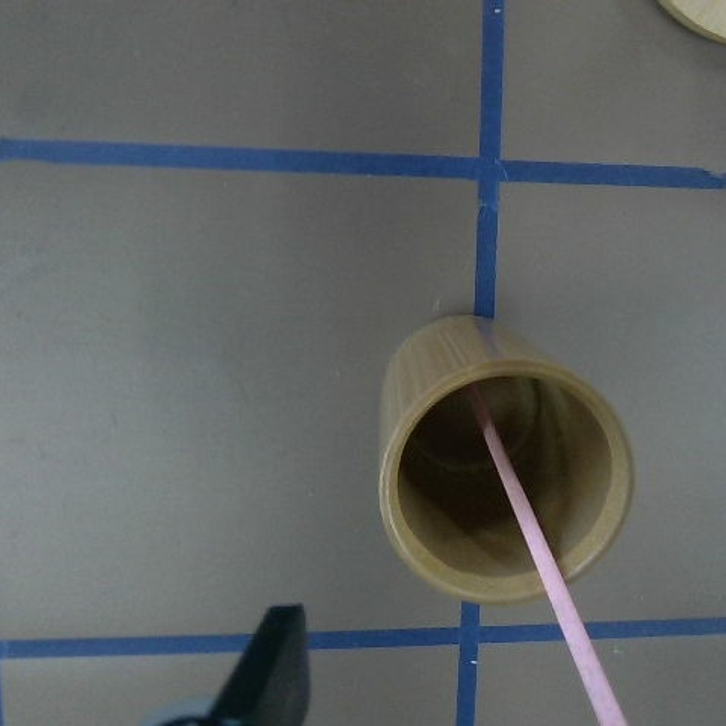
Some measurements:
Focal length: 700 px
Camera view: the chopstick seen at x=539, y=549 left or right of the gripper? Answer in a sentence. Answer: Measured against the claw, the chopstick seen at x=539, y=549 lies right.
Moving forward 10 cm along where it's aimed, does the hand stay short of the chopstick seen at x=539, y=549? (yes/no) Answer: No.
